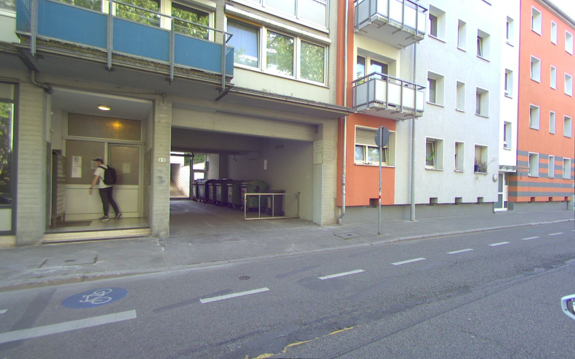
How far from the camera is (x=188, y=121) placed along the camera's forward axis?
836 cm

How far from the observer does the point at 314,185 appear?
1035 centimetres

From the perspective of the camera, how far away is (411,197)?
1190 cm

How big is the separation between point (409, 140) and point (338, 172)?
3.97 metres

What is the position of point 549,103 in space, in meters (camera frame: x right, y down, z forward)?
(16.77, -4.84, 19.04)

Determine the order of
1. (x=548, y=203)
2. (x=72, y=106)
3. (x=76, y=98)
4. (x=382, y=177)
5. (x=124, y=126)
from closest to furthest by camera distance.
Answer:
(x=76, y=98) < (x=72, y=106) < (x=124, y=126) < (x=382, y=177) < (x=548, y=203)

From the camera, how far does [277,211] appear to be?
1234 cm

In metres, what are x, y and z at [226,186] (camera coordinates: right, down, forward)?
(-3.38, 0.23, 15.70)

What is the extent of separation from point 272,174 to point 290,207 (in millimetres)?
2115

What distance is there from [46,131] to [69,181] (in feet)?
6.86

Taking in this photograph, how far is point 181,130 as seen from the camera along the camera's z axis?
12.7m

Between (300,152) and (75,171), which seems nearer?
(75,171)

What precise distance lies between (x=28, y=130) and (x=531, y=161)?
931 inches

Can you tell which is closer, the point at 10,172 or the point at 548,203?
the point at 10,172

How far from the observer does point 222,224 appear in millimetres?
9014

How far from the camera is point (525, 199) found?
18116 millimetres

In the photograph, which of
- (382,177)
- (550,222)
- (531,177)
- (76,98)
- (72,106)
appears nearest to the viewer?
(76,98)

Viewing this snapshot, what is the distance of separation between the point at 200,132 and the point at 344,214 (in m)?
7.17

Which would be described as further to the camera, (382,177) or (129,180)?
(382,177)

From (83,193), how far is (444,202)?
46.9ft

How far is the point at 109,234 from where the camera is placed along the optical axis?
23.5 ft

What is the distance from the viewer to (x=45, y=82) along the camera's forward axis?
20.8 feet

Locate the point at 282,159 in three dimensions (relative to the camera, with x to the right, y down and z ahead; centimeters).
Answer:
(-30, -91, 1265)
